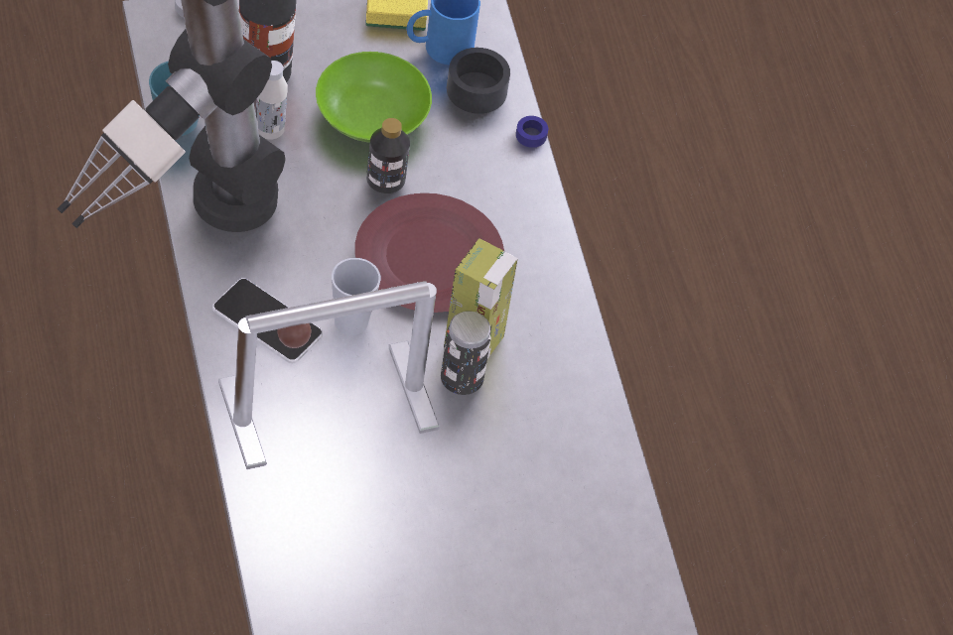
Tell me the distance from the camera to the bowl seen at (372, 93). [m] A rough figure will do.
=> 4.8 m from the camera.
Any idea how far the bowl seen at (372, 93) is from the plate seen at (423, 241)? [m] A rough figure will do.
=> Roughly 0.3 m in a straight line.
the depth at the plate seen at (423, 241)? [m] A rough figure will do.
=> It's roughly 4.6 m from the lens.
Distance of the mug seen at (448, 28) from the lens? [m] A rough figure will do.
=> Somewhere near 4.8 m.
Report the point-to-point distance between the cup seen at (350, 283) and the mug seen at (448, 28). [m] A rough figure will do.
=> Around 0.5 m.
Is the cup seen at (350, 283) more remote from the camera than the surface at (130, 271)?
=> No.
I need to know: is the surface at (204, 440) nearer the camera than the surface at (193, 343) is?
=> No.
